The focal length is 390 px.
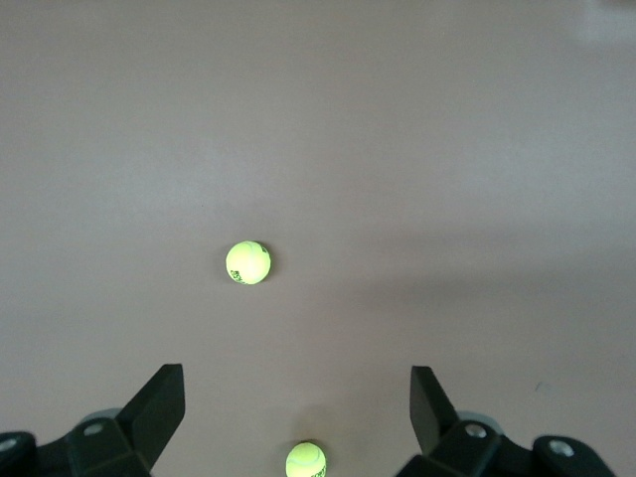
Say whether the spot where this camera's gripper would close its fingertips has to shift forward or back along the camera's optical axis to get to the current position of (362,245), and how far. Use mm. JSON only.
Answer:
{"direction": "forward", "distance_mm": 475}

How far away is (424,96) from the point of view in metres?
0.620

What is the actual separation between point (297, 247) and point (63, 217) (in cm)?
38.8

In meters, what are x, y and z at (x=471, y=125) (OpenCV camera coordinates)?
(0.245, -0.191, 0.626)

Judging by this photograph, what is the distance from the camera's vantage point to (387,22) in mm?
609

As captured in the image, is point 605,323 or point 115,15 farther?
point 605,323

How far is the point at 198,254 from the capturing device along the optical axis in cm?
63.6

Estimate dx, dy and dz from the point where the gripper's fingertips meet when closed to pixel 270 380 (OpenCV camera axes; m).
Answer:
(-0.076, 0.173, 0.494)

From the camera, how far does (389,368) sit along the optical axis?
659 mm

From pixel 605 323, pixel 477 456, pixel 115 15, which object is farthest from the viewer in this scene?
pixel 605 323

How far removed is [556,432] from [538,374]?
0.378 feet

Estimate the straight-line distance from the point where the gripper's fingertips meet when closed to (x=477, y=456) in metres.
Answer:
0.086

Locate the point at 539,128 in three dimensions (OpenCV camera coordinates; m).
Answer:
(0.358, -0.188, 0.628)

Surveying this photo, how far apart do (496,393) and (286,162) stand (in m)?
0.535

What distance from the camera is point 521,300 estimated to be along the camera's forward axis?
65.3 cm

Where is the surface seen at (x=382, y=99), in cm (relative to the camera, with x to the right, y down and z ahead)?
(9.8, -23.0, 61.9)

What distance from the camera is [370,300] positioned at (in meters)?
0.648

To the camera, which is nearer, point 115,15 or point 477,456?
point 477,456

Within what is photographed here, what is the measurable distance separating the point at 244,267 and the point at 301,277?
0.342 feet

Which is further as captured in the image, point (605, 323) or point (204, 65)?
point (605, 323)

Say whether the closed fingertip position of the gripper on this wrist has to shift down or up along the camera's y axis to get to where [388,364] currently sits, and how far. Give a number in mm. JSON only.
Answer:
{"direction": "down", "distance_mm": 146}

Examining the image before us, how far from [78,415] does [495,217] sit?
78.6 cm

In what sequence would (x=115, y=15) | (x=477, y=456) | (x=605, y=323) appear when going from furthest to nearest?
(x=605, y=323), (x=115, y=15), (x=477, y=456)

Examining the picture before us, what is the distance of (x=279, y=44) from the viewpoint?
1.997 feet

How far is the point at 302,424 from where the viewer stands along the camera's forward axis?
666 millimetres

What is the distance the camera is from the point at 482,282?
649mm

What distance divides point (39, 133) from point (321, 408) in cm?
65.1
